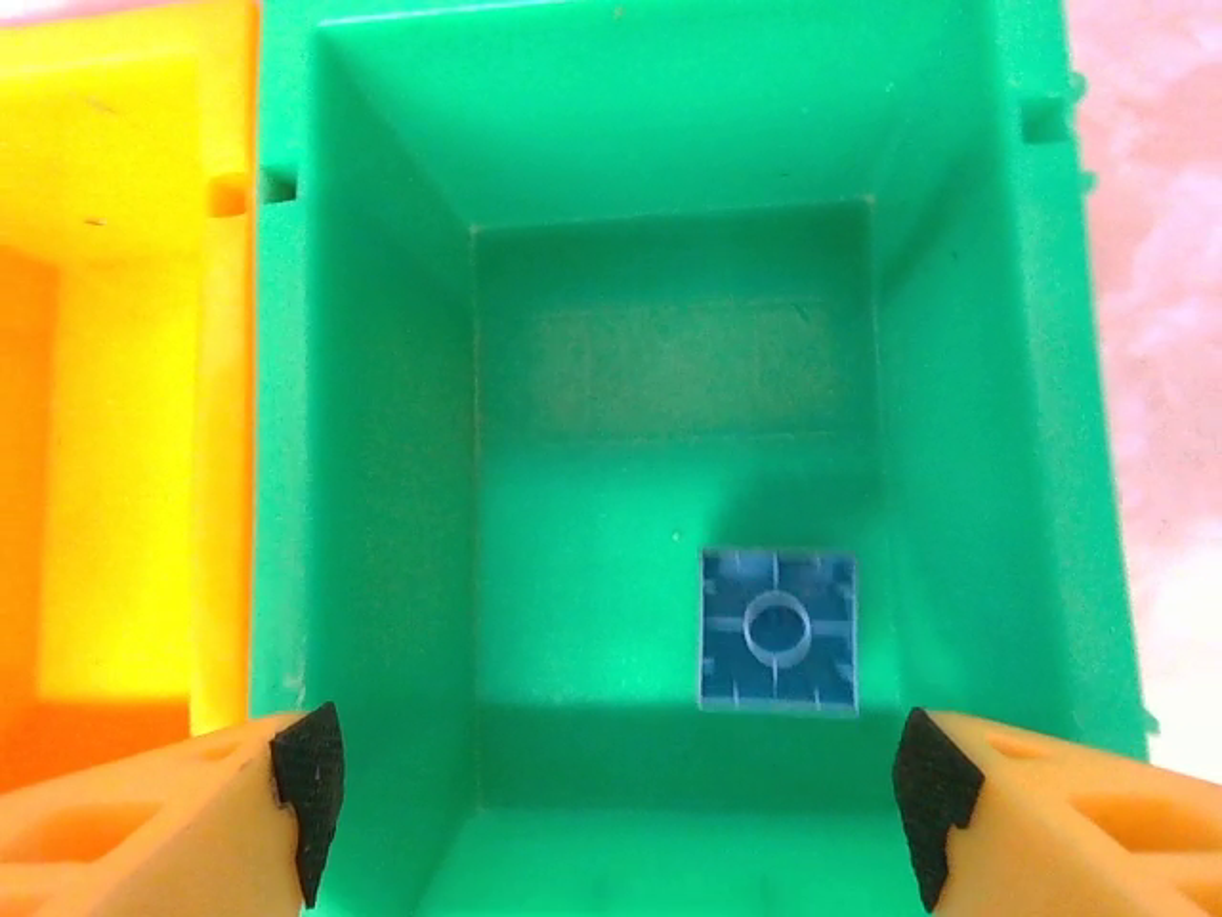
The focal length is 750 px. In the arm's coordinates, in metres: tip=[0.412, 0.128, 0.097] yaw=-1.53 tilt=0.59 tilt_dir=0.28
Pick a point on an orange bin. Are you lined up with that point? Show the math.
Orange bin: pixel (125, 106)
Spot straight below the gripper: (669, 662)
Error right in the image ≈ -0.095 m
Error up in the image ≈ 0.108 m
Image right, in the arm's axes = (cos(yaw), sin(yaw)) = (cos(-1.53), sin(-1.53)) = (0.041, -0.999)
Image up, in the arm's axes = (-sin(yaw), cos(yaw)) = (0.999, 0.041)
Move = error right × image right + error up × image up = -0.095 × (0.041, -0.999) + 0.108 × (0.999, 0.041) = (0.104, 0.099) m
New position = tip + move = (0.412, 0.128) + (0.104, 0.099) = (0.516, 0.227) m
Length of the move = √(0.104² + 0.099²) = 0.144 m
Lined up (within 0.02 m)? 0.144 ≥ 0.02, so no
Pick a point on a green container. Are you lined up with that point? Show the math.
Green container: pixel (638, 285)
Spot straight below the gripper: (669, 662)
Error right in the image ≈ -0.006 m
Error up in the image ≈ 0.090 m
Image right, in the arm's axes = (cos(yaw), sin(yaw)) = (cos(-1.53), sin(-1.53)) = (0.041, -0.999)
Image up, in the arm's axes = (-sin(yaw), cos(yaw)) = (0.999, 0.041)
Move = error right × image right + error up × image up = -0.006 × (0.041, -0.999) + 0.090 × (0.999, 0.041) = (0.090, 0.010) m
New position = tip + move = (0.412, 0.128) + (0.090, 0.010) = (0.502, 0.138) m
Length of the move = √(0.090² + 0.010²) = 0.091 m
Lined up (within 0.02 m)? 0.091 ≥ 0.02, so no
